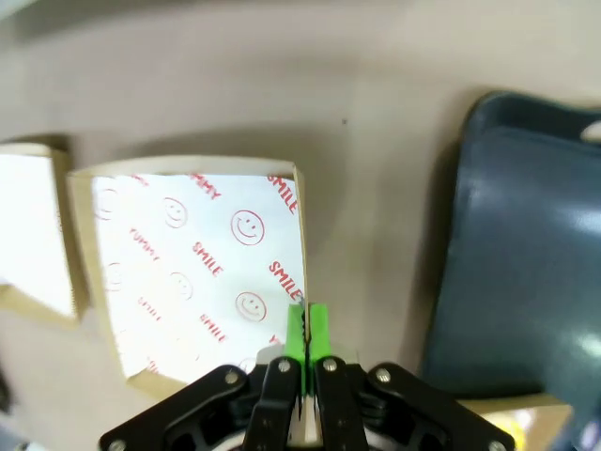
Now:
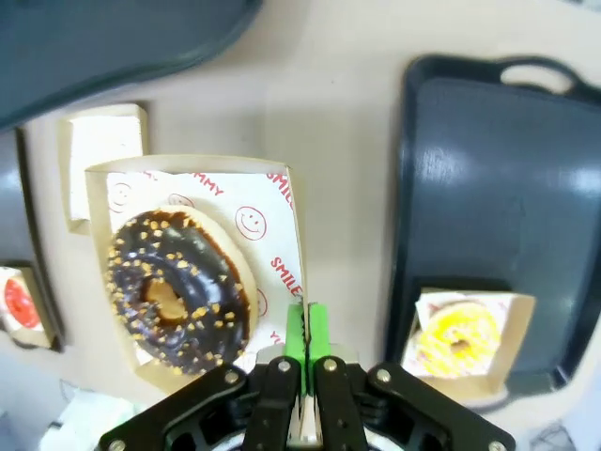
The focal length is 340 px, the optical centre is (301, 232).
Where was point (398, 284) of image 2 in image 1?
hidden
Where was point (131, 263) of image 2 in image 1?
moved
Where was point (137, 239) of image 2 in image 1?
moved
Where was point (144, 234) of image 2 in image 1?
moved
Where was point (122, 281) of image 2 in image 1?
moved
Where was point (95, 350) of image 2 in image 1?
[42, 419]
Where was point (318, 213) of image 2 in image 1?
hidden
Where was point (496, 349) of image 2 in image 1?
out of view
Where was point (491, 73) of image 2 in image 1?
[575, 126]
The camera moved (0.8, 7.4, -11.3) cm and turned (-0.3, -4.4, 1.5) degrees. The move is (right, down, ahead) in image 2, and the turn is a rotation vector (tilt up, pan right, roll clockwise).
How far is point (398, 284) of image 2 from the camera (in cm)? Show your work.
Match in image 1: hidden, so can't triangulate
Estimated depth ≈ 33.7 cm
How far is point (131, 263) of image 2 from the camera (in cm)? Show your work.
Match in image 1: it moved, so can't triangulate
Estimated depth ≈ 14.4 cm
